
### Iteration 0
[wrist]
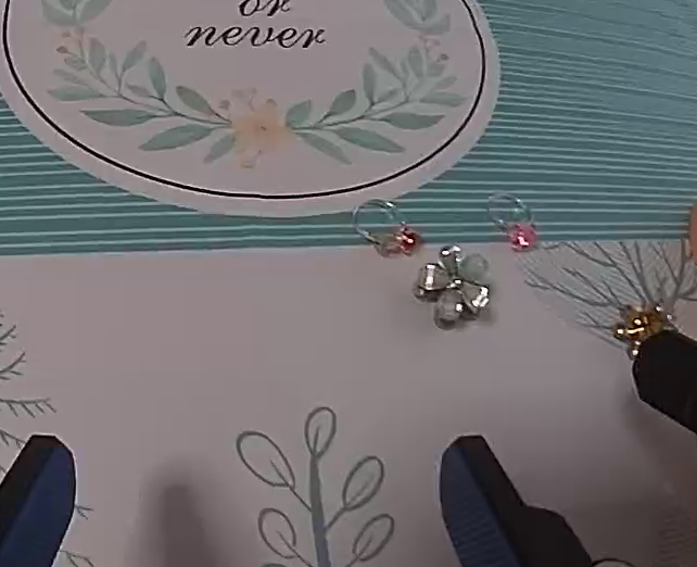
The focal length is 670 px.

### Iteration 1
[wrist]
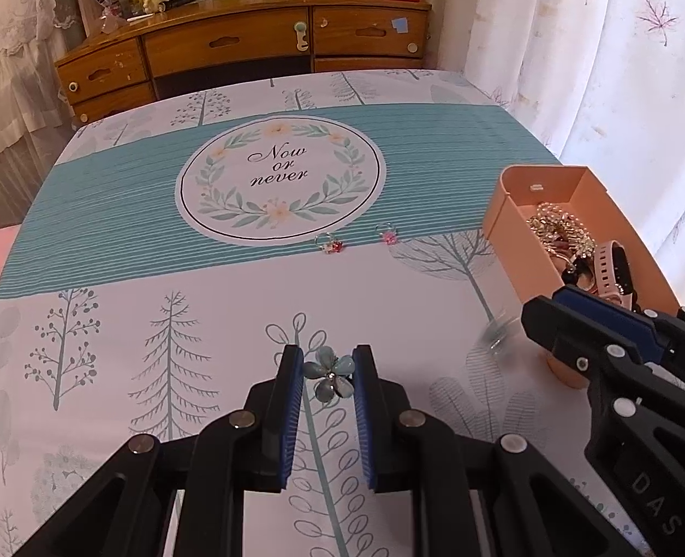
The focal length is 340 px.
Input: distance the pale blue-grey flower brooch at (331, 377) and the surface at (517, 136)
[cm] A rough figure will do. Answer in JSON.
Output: {"result_cm": 39}
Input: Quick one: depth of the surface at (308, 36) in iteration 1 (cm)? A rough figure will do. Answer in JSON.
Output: {"result_cm": 74}
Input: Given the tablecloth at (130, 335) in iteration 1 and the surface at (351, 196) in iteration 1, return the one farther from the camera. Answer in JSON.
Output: {"result": "surface at (351, 196) in iteration 1"}
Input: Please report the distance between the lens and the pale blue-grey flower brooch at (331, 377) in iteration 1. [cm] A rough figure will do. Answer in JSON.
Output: {"result_cm": 13}
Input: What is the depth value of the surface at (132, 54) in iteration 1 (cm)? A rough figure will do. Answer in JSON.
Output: {"result_cm": 66}
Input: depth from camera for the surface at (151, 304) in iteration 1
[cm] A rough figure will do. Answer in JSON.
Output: {"result_cm": 21}
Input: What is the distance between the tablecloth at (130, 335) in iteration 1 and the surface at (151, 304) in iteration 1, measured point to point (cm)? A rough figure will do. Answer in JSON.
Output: {"result_cm": 3}
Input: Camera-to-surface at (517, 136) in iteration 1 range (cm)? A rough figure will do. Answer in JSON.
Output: {"result_cm": 36}
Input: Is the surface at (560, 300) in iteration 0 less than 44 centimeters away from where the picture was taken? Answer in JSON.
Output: {"result": true}
